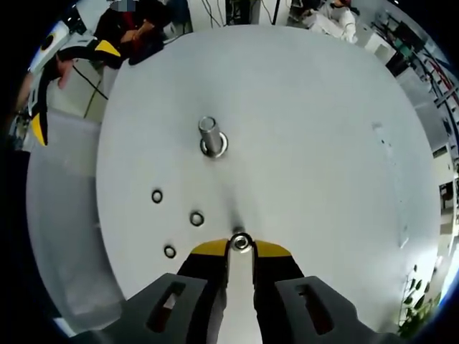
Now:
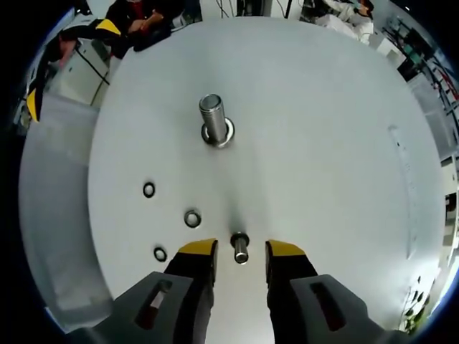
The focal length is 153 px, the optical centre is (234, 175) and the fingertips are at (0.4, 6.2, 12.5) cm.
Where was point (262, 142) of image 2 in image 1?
[253, 151]
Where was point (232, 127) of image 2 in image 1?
[225, 140]
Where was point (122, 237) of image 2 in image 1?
[134, 240]
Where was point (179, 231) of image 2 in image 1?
[185, 230]
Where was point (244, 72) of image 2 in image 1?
[234, 86]
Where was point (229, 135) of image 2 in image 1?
[224, 146]
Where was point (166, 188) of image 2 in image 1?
[171, 193]
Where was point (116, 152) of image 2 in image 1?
[123, 164]
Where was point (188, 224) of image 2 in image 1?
[193, 223]
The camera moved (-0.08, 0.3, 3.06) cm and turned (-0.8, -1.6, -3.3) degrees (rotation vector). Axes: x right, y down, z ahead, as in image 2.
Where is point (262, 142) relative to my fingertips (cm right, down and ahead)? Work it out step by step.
Same point in image 1: (253, 151)
Lens distortion: small
Without the rotation = (253, 151) rotated by (0.8, 1.6, 3.3) degrees = (259, 150)
Shift in y = 150 - 142 = 8 px, too small to triangulate
Depth ~ 16.7 cm
Right of the camera = (x - centre x) * depth / focal length = (262 - 234) * 16.7 / 153 = 3.1 cm
Down from the camera = (y - centre y) * depth / focal length = (142 - 175) * 16.7 / 153 = -3.6 cm
Offset = (right, down, depth) - fingertips = (3.1, -3.6, 16.7) - (0.4, 6.2, 12.5) = (2.7, -9.8, 4.2) cm
Would the fingertips close on that exact spot? no
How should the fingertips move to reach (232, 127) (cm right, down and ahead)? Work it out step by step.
Same point in image 1: (225, 140)
Lens distortion: small
Without the rotation = (225, 140) rotated by (0.8, 1.6, 3.3) degrees = (231, 137)
Shift in y = 137 - 127 = 10 px
Pixels from centre = 137 - 175 = -38 px
Depth = (focal length * move down - pixels from centre * move ahead) / shift = (153 * 0.3 - (-38) * 3.06) / 10 = (45.9 - (-116.28)) / 10 = 162.18 / 10 = 16.2 cm
Right of the camera ~ -0.3 cm
Down from the camera ~ -5.3 cm
Offset = (right, down, depth) - fingertips = (-0.3, -5.3, 16.2) - (0.4, 6.2, 12.5) = (-0.7, -11.5, 3.7) cm
Would the fingertips close on that exact spot? no
